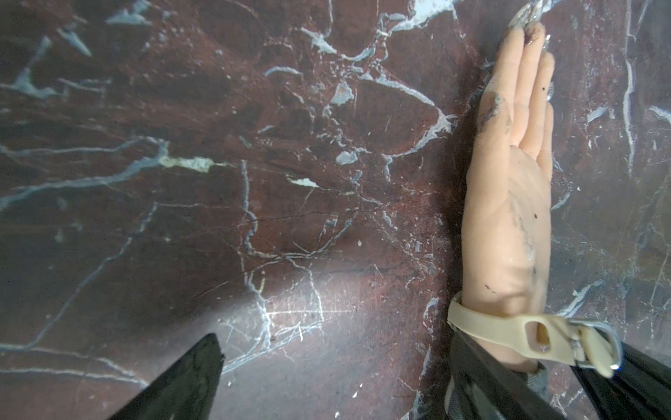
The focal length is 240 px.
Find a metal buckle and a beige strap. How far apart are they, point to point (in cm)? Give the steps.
Metal buckle: at (597, 324), depth ~ 11.9 cm
Beige strap: at (576, 346), depth ~ 11.9 cm
Gap across the image ~ 1.5 cm
Depth gap = 11.9 - 11.9 = 0.0 cm
Straight-line distance = sqrt(gap across the image**2 + depth gap**2) = sqrt(1.5**2 + 0.0**2) = 1.5 cm
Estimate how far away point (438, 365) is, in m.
0.178
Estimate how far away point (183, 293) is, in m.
0.110
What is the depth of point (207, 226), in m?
0.111
